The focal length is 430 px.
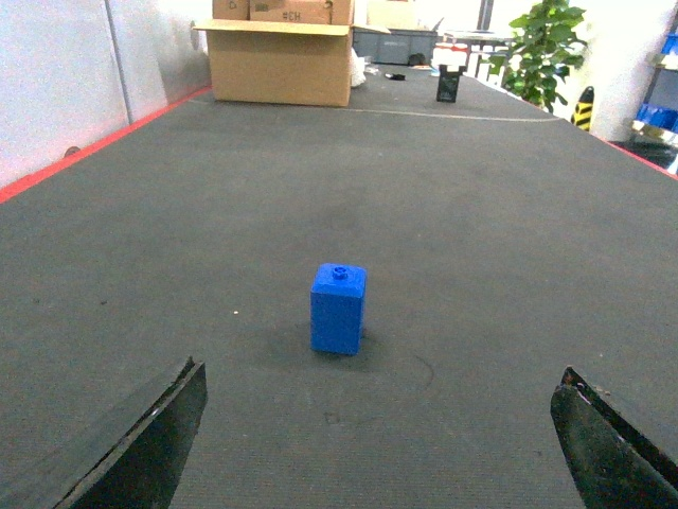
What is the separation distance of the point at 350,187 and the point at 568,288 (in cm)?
42.2

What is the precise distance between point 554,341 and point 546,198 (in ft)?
1.464

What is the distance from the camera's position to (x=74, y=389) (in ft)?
1.163

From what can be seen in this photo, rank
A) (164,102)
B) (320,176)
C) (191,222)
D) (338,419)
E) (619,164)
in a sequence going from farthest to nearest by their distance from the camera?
(164,102)
(619,164)
(320,176)
(191,222)
(338,419)

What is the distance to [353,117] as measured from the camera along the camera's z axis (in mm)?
1326

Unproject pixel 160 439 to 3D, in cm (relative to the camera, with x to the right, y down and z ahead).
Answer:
(-3.5, 3.3, 8.0)

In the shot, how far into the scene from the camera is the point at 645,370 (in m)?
0.401

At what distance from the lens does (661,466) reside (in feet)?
0.230

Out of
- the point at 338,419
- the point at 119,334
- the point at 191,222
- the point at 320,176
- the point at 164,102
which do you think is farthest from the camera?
the point at 164,102

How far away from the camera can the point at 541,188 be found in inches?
33.17

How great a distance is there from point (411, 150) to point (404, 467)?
843mm

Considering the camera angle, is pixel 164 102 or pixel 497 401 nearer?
pixel 497 401

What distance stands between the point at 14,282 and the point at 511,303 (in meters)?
0.567

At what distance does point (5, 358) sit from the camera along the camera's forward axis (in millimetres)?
382

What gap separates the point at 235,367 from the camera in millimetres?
384

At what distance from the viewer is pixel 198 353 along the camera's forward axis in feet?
1.301

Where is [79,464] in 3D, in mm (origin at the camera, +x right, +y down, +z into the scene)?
(-42, 31, 67)

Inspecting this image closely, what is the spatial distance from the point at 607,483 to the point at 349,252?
50.0cm

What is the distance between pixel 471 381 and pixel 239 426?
202 millimetres

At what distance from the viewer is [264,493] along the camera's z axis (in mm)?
287

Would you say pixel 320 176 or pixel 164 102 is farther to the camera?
pixel 164 102

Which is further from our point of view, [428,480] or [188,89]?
[188,89]

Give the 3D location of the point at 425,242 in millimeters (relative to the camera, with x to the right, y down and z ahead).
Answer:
(110, -32, 612)
